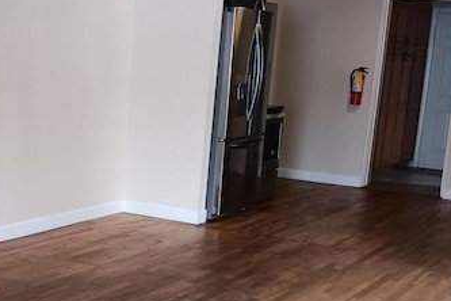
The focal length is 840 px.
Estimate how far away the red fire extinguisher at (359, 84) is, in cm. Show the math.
Edges: (360, 66), (352, 106)
Actual size ≈ 43.7 cm
Apparent size = √((360 − 352)² + (106 − 66)²) = 41 px
Distance from the camera = focal length × actual size ÷ apparent size = 840 × 43.7 ÷ 41 = 895.3 cm
